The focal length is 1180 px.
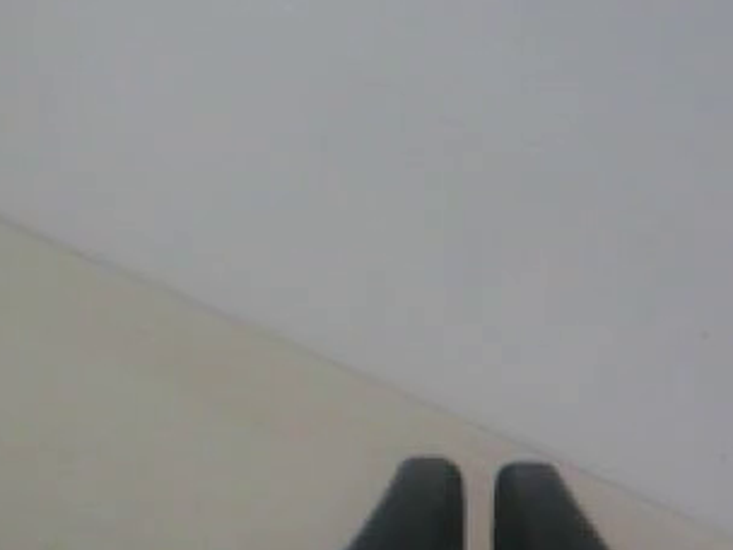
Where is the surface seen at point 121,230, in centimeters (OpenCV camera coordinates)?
(-12.7, -2.3, 64.3)

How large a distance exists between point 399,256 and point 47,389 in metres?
0.188

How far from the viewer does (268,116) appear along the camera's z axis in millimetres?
605

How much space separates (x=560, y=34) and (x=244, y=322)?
0.232 meters

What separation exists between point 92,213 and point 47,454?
17.7cm

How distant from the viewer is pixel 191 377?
23.46 inches

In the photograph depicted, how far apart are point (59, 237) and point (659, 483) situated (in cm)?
35.5

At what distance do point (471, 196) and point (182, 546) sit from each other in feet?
0.758

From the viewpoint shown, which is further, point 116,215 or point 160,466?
point 116,215

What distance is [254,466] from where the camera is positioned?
548 millimetres

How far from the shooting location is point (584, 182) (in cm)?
59.4

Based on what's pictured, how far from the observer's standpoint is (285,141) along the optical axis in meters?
0.609

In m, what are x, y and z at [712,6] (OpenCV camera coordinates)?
(0.164, -0.128, 0.549)

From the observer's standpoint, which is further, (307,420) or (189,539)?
(307,420)

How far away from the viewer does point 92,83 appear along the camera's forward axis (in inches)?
24.02

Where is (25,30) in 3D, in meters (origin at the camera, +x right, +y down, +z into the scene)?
(-0.164, -0.119, 0.603)

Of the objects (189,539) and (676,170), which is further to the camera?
(676,170)

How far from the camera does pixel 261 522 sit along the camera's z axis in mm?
514

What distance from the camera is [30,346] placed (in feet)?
1.849

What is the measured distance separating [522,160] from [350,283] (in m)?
0.115

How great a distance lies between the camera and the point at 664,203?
1.943 ft
